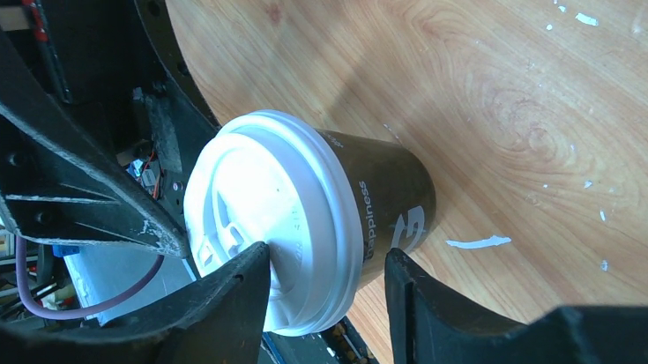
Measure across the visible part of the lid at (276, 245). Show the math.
True size ≈ 8.3 cm
Edges: (251, 113), (294, 335)
Apparent size = √((294 - 251)² + (335 - 113)²) = 226 px
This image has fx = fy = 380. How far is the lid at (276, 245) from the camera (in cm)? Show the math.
Distance = focal length × true size / apparent size = 380 × 8.3 / 226 = 14.0 cm
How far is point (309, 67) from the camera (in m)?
0.253
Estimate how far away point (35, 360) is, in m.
0.040
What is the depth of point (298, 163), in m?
0.126
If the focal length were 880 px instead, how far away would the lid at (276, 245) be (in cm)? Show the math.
Distance = focal length × true size / apparent size = 880 × 8.3 / 226 = 32.3 cm
